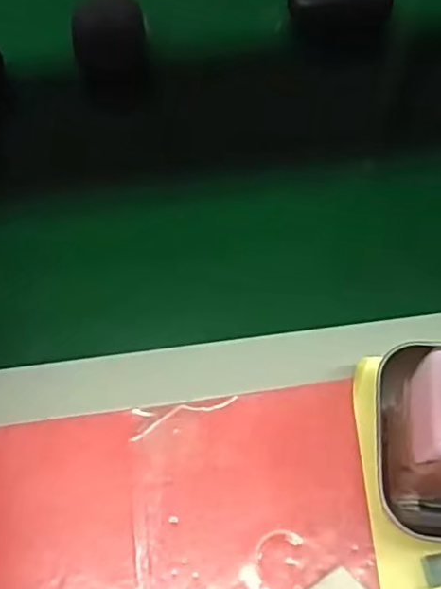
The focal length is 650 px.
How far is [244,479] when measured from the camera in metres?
0.371

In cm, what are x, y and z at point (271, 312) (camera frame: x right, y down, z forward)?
(5.3, 1.8, 67.6)

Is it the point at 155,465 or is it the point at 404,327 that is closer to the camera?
the point at 155,465

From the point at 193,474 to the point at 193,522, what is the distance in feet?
0.085

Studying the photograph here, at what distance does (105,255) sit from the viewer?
63.3 centimetres

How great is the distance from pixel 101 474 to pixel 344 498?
0.459ft

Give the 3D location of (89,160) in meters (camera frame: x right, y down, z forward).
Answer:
(-0.121, -0.124, 0.604)

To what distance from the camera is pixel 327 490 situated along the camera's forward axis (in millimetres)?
363

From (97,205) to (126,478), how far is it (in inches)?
12.48

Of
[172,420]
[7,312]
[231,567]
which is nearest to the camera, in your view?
[231,567]

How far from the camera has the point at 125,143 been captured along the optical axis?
613 millimetres

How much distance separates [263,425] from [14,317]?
30.0 cm

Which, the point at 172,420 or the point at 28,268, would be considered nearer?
the point at 172,420

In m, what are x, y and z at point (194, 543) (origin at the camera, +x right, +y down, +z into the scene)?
(-0.014, 0.137, 0.357)

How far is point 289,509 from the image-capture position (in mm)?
361

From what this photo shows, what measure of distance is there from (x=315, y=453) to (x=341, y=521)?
0.039 m

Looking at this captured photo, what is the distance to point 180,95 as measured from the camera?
24.06 inches

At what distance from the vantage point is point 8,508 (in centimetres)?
37.4

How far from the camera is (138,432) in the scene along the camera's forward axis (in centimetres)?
38.5

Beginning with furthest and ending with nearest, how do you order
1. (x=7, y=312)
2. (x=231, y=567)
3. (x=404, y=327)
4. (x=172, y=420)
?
(x=7, y=312) → (x=404, y=327) → (x=172, y=420) → (x=231, y=567)

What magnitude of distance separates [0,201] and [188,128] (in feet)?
0.617

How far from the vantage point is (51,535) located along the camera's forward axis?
366 millimetres

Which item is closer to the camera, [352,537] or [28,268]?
[352,537]
